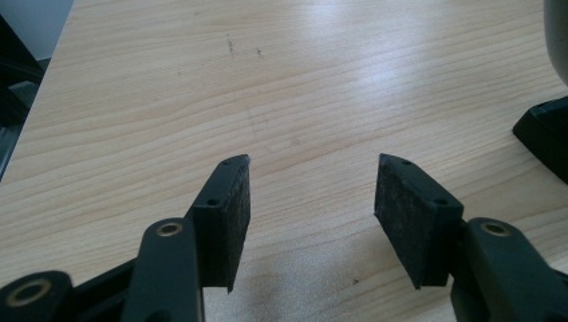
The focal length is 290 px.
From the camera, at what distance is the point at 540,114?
5.84 inches

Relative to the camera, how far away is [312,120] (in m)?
0.180

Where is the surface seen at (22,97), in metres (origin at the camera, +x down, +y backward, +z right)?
(-0.257, -1.169, -1.064)

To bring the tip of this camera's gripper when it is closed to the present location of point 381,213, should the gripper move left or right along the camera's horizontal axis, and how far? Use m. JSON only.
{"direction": "right", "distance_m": 0.027}

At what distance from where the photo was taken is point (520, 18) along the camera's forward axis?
23.7 centimetres

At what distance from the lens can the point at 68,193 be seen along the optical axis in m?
0.158

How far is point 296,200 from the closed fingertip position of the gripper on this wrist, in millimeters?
34

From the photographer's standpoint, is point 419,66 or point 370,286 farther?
point 419,66

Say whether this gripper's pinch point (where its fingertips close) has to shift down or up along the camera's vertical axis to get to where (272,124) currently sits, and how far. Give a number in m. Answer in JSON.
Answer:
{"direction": "up", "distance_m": 0.030}

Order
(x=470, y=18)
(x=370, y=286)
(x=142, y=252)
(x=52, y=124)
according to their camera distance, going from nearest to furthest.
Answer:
(x=142, y=252)
(x=370, y=286)
(x=52, y=124)
(x=470, y=18)

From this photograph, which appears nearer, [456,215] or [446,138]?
[456,215]

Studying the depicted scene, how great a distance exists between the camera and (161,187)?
157 mm

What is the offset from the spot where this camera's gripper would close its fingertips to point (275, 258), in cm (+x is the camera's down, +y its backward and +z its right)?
(3.5, -1.5, -1.4)

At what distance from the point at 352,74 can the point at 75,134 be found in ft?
0.624

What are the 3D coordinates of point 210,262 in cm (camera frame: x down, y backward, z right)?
(2.7, -7.6, -1.9)

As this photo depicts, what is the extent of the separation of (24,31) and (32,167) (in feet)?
4.792

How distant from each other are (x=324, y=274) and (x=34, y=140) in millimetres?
201

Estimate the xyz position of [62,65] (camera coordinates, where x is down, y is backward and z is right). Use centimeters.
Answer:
(-8.0, -24.2, -18.7)

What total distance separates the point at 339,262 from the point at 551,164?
0.118 m

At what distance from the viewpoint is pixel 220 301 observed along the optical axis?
0.389ft

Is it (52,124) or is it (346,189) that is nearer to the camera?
(346,189)

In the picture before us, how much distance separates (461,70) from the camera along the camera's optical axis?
20.1cm

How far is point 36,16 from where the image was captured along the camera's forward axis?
1.160 m

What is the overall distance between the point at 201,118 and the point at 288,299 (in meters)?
0.123

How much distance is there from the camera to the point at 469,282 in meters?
0.065

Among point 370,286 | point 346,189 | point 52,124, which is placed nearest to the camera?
point 370,286
